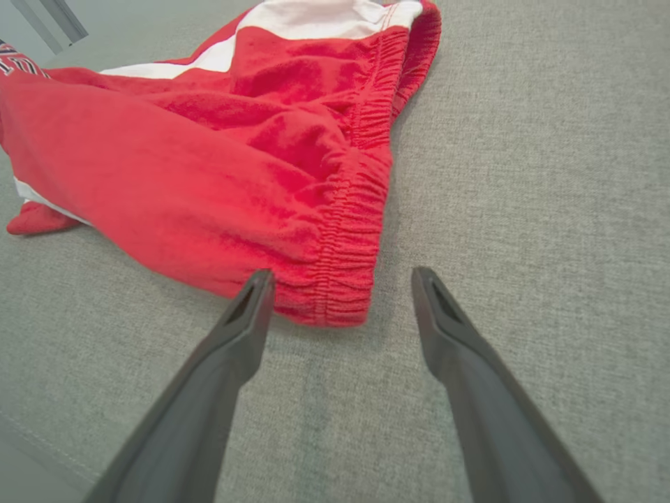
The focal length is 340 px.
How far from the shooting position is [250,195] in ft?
0.427

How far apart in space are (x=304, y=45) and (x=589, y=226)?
0.174 m

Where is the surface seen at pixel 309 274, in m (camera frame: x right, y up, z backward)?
(-0.009, -0.008, -0.120)

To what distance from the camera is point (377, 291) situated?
5.79 inches

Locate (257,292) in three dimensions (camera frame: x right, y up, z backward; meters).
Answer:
(-0.021, -0.011, -0.096)

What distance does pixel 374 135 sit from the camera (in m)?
0.153

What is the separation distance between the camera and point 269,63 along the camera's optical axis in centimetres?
19.3

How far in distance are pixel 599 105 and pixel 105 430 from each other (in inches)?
11.32

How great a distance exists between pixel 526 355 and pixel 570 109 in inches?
5.04

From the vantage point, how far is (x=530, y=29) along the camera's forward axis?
0.216 meters

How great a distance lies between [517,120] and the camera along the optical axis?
17.4cm

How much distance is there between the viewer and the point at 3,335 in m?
0.202

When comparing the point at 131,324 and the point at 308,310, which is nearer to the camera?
the point at 308,310

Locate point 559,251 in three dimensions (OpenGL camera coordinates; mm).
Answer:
(88, 0, -136)

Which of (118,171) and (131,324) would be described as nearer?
(118,171)

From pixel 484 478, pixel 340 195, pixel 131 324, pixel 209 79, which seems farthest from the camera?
pixel 209 79

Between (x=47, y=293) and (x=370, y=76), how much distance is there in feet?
0.738

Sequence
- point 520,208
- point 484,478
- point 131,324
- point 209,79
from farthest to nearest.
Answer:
1. point 209,79
2. point 131,324
3. point 520,208
4. point 484,478

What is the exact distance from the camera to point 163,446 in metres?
0.057

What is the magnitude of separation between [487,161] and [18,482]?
0.287 m

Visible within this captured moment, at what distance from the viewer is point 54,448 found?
6.57 inches

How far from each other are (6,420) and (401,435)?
218mm

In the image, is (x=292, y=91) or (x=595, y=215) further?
(x=292, y=91)
